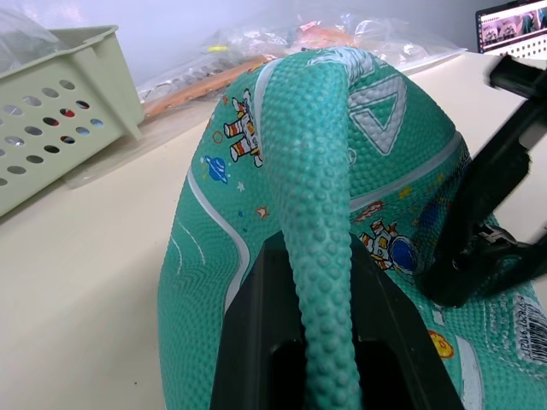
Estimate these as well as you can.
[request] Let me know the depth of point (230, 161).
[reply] 4.7 inches
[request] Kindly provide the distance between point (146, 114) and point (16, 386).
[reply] 13.4 inches
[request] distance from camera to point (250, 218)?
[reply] 4.5 inches
